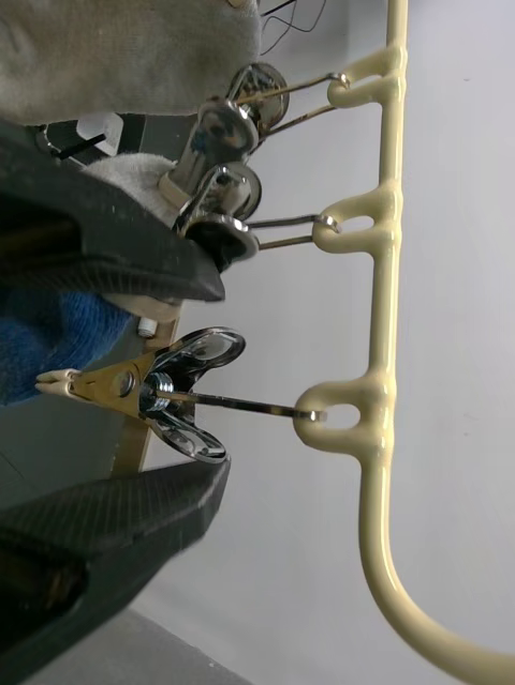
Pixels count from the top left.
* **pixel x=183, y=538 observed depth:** 3.0 inches
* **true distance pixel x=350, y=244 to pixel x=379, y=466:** 2.7 inches
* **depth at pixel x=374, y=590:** 3.8 inches
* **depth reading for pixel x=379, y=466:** 4.1 inches
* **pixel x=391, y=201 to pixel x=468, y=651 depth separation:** 1.5 inches
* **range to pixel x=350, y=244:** 5.2 inches
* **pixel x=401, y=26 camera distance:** 5.8 inches
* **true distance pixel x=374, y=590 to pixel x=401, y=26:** 7.2 inches
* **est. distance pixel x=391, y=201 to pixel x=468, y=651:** 4.6 inches
